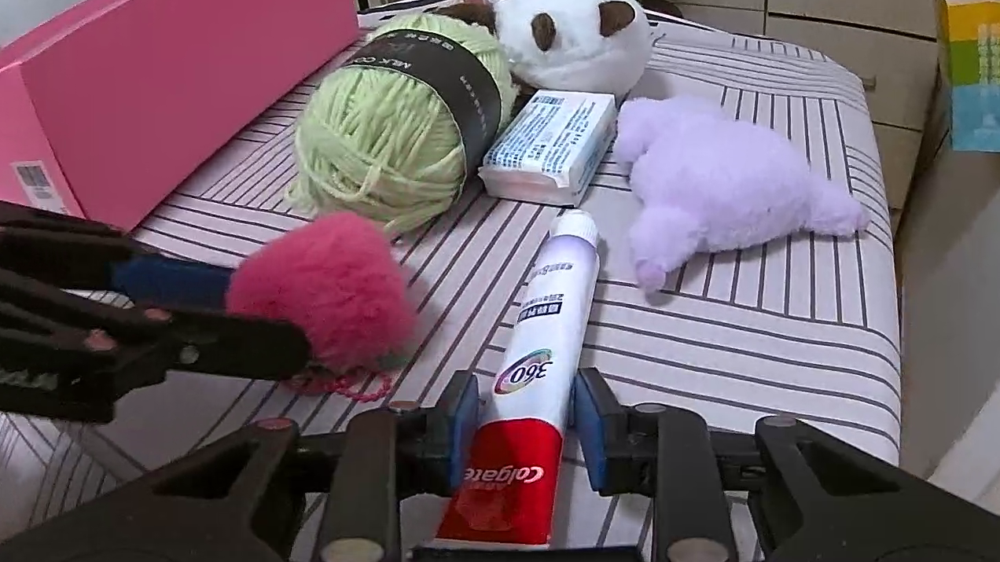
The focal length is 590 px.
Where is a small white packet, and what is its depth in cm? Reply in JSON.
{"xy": [546, 157], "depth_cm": 24.1}
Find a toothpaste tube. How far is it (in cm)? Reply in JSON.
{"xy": [502, 505], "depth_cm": 11.9}
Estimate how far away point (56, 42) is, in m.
0.20
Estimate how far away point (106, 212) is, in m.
0.24
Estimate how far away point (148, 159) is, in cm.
26.7
